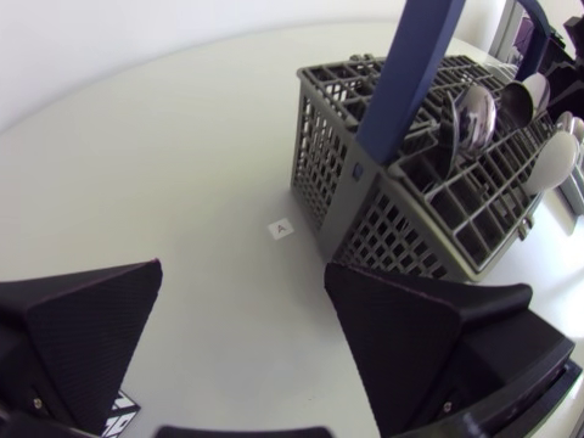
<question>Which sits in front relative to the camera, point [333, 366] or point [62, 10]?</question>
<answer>point [333, 366]</answer>
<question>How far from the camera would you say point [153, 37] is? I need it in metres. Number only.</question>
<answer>0.343</answer>
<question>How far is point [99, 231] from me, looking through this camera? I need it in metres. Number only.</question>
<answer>0.204</answer>
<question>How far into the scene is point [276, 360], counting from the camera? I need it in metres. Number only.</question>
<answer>0.174</answer>
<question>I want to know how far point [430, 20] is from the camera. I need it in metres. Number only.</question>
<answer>0.067</answer>
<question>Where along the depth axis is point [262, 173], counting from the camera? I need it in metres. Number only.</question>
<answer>0.255</answer>
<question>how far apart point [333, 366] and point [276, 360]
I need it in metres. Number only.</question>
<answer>0.041</answer>
